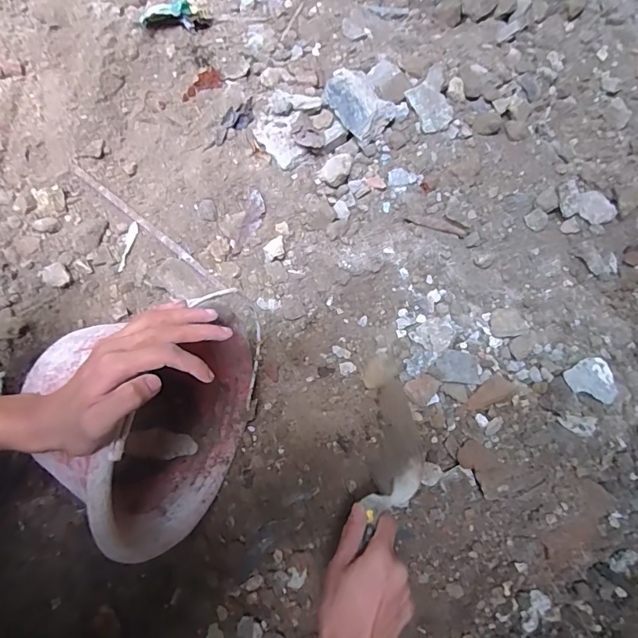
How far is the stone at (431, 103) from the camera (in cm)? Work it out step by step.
Edge pixels: (430, 68), (445, 129)
Actual span ~ 10.1 cm
Span in the image = sqrt((445 - 430)**2 + (129 - 68)**2) = 63 px
Focal length ~ 440 px
Depth = focal length * actual span / span in the image = 440 * 10.1 / 63 = 70.5 cm
